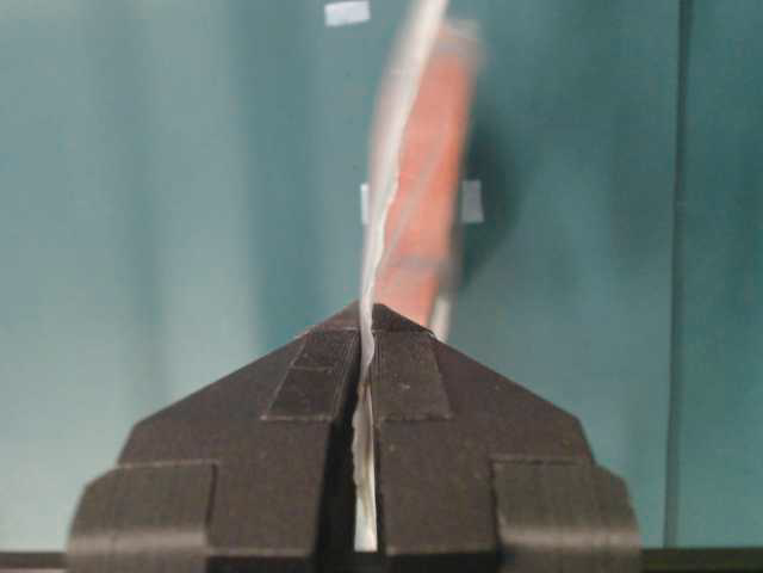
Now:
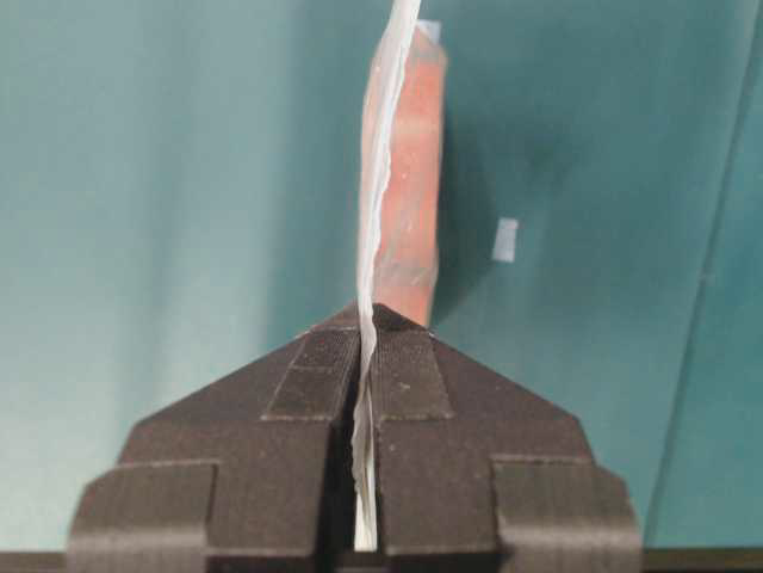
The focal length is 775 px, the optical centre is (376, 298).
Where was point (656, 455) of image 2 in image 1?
[663, 394]
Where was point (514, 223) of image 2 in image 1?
[477, 184]
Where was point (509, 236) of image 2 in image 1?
[474, 198]
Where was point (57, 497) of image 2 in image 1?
hidden
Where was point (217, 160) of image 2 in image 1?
[181, 172]
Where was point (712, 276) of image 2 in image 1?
[687, 203]
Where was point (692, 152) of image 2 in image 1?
[642, 81]
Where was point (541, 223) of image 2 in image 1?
[504, 180]
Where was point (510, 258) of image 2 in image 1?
[480, 219]
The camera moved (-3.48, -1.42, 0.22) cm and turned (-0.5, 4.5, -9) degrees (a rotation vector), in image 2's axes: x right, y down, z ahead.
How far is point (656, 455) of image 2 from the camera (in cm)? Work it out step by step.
In image 1: (663, 394)
Lens distortion: small
Corrected for the turn = (663, 394) rotated by (0.5, -4.5, 9) degrees = (578, 423)
Shift in x = 578 - 656 = -78 px
Pixels from centre = 578 - 376 = 202 px
Depth = (focal length * move right - pixels from centre * move ahead) / shift = (775 * (-3.48) - 202 * 0.22) / (-78) = (-2697 - 44.44) / (-78) = -2741.44 / (-78) = 35.1 cm
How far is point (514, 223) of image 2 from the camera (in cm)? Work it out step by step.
In image 1: (477, 184)
Lens distortion: small
Corrected for the turn = (477, 184) rotated by (0.5, -4.5, 9) degrees = (433, 190)
Shift in x = 433 - 514 = -81 px
Pixels from centre = 433 - 376 = 57 px
Depth = (focal length * move right - pixels from centre * move ahead) / shift = (775 * (-3.48) - 57 * 0.22) / (-81) = (-2697 - 12.54) / (-81) = -2709.54 / (-81) = 33.5 cm
